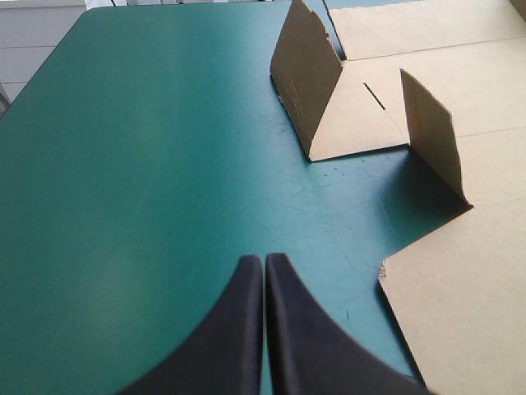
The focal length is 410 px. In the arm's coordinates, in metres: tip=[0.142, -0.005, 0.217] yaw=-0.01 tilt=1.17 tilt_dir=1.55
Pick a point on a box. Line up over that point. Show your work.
Box: pixel (460, 305)
Going straight down, the gripper lands: below the picture
Offset right in the picture: about 0.136 m
Offset up in the picture: about 0.074 m
Picture right, in the arm's axes = (cos(yaw), sin(yaw)) = (cos(-0.01), sin(-0.01)) = (1.000, -0.010)
Picture up, in the arm's axes = (-sin(yaw), cos(yaw)) = (0.010, 1.000)
Move = offset right * picture right + offset up * picture up = 0.136 * (1.000, -0.010) + 0.074 * (0.010, 1.000) = (0.137, 0.073) m
Goal = tip + move = (0.142, -0.005) + (0.137, 0.073) = (0.279, 0.068) m
Distance to move = sqrt(0.137^2 + 0.073^2) = 0.155 m
Lined up to begin with (within 0.02 m)? 0.155 >= 0.02, so no
